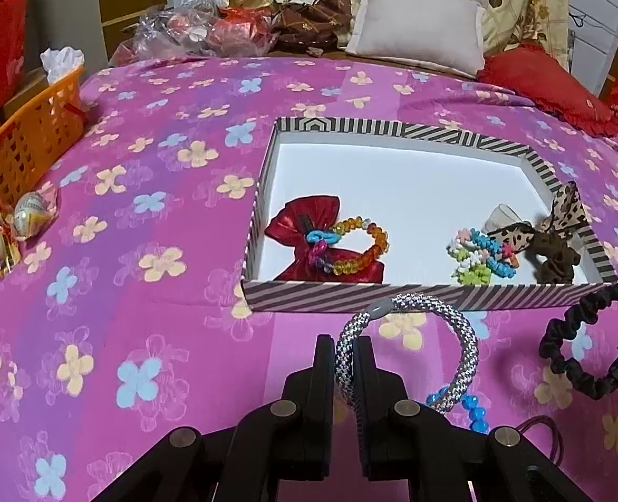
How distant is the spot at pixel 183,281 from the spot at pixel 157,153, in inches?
about 7.3 in
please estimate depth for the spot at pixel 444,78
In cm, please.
about 57.3 cm
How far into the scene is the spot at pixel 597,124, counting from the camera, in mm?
about 516 mm
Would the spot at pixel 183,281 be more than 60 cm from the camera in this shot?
no
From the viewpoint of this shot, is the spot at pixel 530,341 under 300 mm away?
yes
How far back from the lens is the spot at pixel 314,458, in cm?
about 6.5 cm
